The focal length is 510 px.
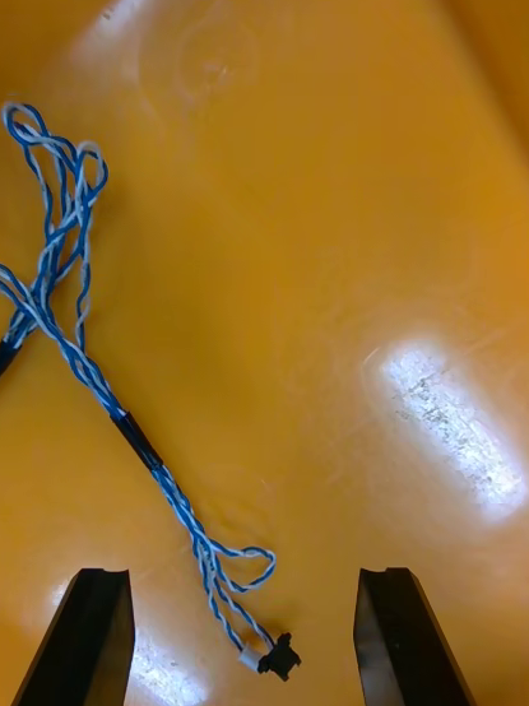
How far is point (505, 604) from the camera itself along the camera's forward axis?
0.183m

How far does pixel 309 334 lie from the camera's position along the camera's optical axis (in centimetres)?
14.8

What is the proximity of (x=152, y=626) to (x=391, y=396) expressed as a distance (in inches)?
4.47

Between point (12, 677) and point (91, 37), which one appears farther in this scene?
point (12, 677)

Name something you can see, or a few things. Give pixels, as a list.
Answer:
- blue-white cable (72, 353)

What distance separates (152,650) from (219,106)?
0.582 feet

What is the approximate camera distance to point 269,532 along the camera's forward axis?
0.544 ft

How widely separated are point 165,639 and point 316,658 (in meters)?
0.055

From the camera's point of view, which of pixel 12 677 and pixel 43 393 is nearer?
pixel 43 393

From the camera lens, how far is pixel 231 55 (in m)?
0.125

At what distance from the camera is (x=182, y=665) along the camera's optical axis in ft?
0.589

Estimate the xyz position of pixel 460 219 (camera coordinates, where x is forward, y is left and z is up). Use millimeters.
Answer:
(142, -55, 37)

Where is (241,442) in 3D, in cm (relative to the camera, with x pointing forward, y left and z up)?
(15.5, 0.7, -2.8)

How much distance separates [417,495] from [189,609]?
0.283 ft

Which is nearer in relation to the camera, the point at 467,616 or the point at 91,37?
the point at 91,37

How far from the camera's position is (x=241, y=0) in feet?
0.399

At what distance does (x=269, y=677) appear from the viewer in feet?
0.604

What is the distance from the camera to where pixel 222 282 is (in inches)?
5.56
